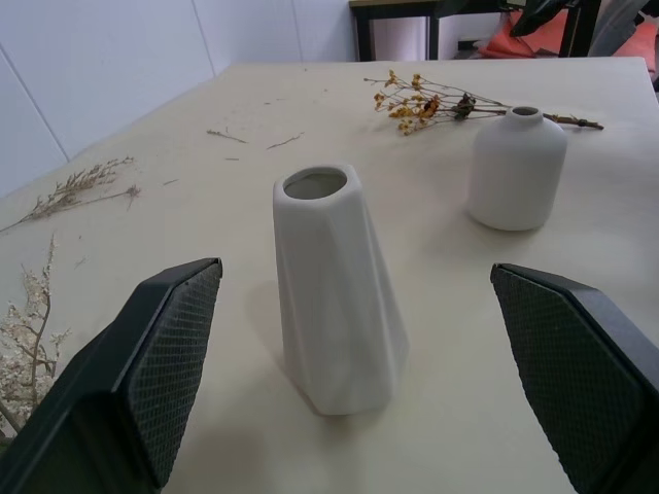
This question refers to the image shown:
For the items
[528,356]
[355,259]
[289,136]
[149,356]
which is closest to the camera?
[149,356]

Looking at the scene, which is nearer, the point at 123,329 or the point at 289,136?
the point at 123,329

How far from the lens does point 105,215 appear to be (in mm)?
437

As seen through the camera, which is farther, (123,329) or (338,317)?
(338,317)

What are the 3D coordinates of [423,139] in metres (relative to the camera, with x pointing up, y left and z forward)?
(0.133, -0.114, 0.491)

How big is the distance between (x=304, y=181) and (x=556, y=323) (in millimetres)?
133

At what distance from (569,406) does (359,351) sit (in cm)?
13.5

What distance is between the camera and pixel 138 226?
0.407 meters

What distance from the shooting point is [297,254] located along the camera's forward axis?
0.606ft

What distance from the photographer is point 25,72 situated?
1.847 feet

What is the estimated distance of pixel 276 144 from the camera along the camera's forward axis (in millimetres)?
533

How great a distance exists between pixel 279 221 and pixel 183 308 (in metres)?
0.106

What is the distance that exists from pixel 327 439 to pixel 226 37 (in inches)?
35.70

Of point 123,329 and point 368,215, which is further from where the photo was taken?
point 368,215

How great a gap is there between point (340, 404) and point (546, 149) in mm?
232

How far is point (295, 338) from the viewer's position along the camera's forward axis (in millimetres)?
209

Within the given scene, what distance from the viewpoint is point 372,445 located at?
0.207 metres

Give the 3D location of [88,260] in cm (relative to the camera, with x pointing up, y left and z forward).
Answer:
(-1.1, 21.9, 36.7)

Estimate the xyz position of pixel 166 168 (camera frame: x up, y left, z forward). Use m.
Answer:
(0.104, 0.209, 0.520)

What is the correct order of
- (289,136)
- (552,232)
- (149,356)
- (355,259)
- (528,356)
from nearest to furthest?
(149,356) → (528,356) → (355,259) → (552,232) → (289,136)

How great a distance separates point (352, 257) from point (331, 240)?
13 mm

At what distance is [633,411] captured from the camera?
58 millimetres

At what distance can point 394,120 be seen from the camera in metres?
0.541
